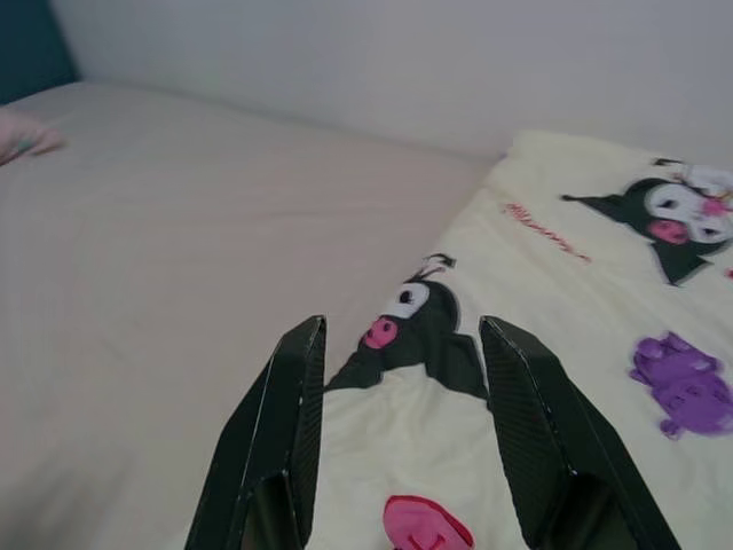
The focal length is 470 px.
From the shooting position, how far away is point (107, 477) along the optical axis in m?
0.431

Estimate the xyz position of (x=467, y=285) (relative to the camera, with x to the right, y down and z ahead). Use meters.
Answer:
(0.118, 0.019, 0.534)

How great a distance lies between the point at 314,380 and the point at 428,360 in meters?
0.384

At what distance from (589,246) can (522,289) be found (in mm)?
138

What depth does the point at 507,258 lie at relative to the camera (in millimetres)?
582

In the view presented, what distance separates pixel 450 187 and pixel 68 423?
647 millimetres

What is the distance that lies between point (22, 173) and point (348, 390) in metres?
0.848

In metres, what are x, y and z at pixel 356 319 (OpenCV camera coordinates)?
(-0.010, 0.061, 0.574)

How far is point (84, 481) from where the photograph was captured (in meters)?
0.429

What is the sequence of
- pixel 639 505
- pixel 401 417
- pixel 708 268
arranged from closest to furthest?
pixel 639 505 < pixel 401 417 < pixel 708 268

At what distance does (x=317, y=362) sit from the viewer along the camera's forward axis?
0.097 metres

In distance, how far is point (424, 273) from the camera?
1.847ft

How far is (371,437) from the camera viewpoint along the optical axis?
0.404 meters

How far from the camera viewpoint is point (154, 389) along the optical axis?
50.5cm

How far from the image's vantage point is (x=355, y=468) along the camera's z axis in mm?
381

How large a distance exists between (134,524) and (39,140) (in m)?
0.872

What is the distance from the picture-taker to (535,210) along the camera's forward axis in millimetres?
670

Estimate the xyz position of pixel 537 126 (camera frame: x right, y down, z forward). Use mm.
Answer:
(304, -251, 820)

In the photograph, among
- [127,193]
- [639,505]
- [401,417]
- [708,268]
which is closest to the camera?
[639,505]

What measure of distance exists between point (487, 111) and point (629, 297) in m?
0.457

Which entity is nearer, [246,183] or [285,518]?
[285,518]

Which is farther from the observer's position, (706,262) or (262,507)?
(706,262)
